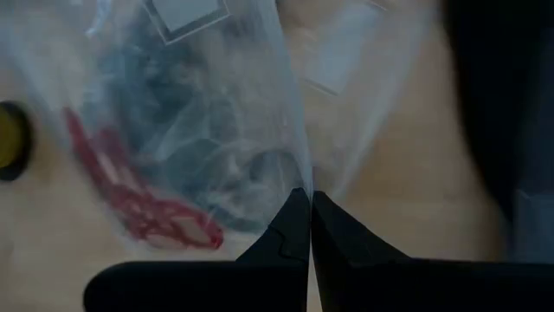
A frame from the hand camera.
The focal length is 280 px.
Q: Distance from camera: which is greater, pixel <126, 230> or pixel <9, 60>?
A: Pixel <9, 60>.
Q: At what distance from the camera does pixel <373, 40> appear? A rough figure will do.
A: 137 mm.
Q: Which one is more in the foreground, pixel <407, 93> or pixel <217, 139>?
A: Pixel <407, 93>.
